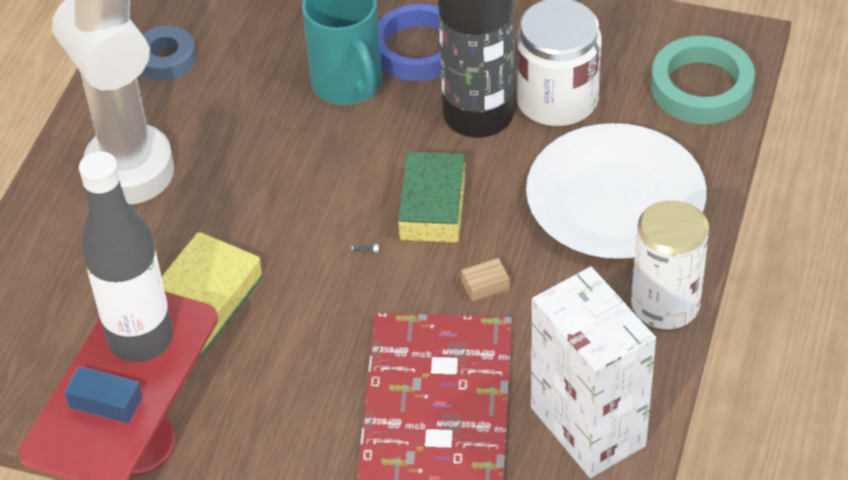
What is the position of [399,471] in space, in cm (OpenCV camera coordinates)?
(-2.2, 21.1, 175.7)

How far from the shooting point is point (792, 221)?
2.890m

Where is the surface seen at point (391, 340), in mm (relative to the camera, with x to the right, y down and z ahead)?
(-31, 96, 1853)

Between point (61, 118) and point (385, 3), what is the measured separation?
384 millimetres

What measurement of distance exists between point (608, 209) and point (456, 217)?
6.29 inches

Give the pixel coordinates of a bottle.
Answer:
[122,266]

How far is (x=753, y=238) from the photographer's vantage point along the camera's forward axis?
287.2 centimetres

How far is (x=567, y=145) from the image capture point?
1.998 metres

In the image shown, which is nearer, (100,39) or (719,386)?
(100,39)

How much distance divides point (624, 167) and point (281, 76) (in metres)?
0.392

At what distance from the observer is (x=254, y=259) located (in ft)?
6.213

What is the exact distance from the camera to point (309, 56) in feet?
6.715

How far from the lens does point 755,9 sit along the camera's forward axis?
3185 mm

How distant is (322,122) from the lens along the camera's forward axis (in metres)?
2.054

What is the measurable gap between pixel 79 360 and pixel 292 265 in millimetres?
276

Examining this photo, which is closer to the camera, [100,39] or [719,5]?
[100,39]

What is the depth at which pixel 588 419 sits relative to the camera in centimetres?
169.3

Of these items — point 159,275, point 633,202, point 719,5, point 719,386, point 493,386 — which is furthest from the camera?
point 719,5
